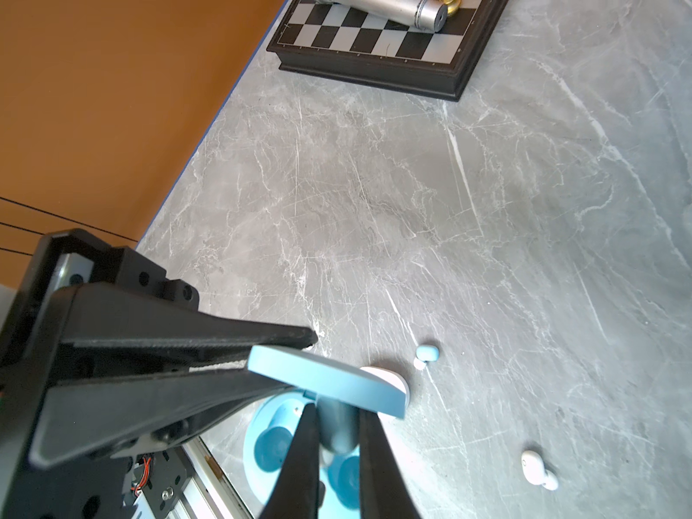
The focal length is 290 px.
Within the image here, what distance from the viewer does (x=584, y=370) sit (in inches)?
9.85

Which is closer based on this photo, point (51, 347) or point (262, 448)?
point (51, 347)

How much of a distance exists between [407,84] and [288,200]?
8.43 inches

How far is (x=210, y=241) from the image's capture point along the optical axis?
1.492 ft

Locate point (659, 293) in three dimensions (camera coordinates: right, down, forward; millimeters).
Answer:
(257, 26, 244)

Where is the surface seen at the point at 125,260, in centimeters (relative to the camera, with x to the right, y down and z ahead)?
(-9.7, 0.0, 12.6)

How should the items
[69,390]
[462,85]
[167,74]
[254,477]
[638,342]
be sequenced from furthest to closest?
[167,74], [462,85], [638,342], [254,477], [69,390]

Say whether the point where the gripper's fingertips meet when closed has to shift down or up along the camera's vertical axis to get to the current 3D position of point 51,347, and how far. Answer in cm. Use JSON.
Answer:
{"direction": "up", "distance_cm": 2.3}

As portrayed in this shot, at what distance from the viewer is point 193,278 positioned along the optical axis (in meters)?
0.450

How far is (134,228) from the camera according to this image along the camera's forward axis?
0.562 metres

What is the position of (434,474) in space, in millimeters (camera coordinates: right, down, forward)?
(81, 184, 273)

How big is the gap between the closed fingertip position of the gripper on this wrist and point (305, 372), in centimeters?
2.1

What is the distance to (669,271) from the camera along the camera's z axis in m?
0.245

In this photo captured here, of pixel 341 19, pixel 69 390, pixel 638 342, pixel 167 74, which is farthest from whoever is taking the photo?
pixel 167 74

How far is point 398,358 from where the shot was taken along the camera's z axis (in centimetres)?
30.9

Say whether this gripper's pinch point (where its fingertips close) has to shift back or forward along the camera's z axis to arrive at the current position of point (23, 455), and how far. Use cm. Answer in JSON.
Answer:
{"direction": "back", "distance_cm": 1.8}

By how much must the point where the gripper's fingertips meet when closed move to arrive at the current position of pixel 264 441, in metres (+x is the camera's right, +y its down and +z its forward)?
(-0.031, 0.019, 0.020)

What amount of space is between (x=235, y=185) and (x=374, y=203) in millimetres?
241

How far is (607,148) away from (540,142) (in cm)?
5.5

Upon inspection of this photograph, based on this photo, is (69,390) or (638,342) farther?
(638,342)

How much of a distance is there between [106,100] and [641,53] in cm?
69.6

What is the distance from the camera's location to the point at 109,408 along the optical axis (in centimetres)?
8.5

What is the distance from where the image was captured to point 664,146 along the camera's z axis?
267mm

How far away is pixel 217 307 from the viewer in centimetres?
41.8

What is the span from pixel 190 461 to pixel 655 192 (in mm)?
576

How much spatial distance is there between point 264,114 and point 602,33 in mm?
444

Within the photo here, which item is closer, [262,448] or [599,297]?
[262,448]
